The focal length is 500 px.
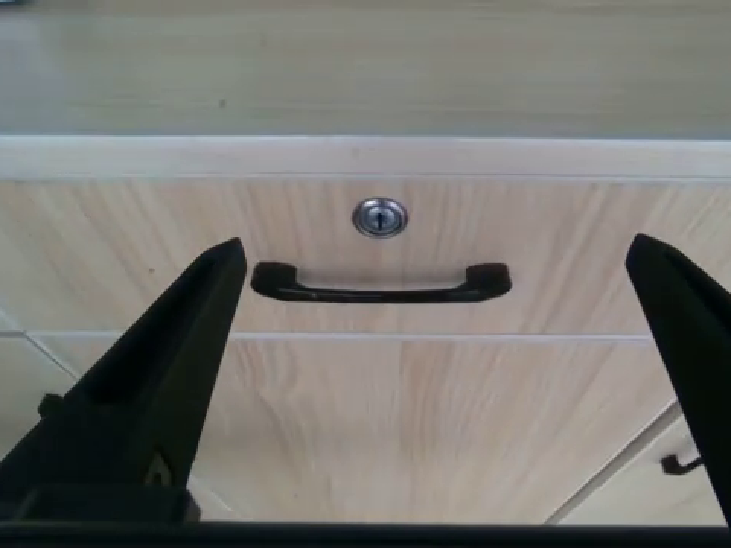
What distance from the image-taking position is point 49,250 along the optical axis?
0.256 m

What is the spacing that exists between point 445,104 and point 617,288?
14.6 cm

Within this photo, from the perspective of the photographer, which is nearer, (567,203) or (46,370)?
(567,203)

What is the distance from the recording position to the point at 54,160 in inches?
8.46

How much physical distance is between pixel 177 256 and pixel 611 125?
21.3 cm

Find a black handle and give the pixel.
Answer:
(379, 296)

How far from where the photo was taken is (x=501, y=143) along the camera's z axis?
0.653ft

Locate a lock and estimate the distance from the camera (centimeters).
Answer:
[379,218], 22.9 centimeters

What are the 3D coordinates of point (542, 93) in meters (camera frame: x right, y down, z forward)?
(0.078, -0.079, 0.212)

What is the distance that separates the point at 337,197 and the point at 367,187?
15 millimetres

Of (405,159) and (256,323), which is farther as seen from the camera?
(256,323)

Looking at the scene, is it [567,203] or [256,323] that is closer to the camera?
[567,203]

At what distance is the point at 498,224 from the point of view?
0.231 m

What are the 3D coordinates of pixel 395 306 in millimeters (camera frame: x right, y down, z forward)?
(17, 19, 282)

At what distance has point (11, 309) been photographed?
0.301 metres

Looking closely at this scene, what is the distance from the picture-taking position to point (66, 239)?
24.9 cm

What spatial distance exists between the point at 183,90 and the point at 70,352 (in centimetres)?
21.1

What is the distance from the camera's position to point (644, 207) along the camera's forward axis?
0.718ft

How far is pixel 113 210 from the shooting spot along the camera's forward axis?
0.231 metres
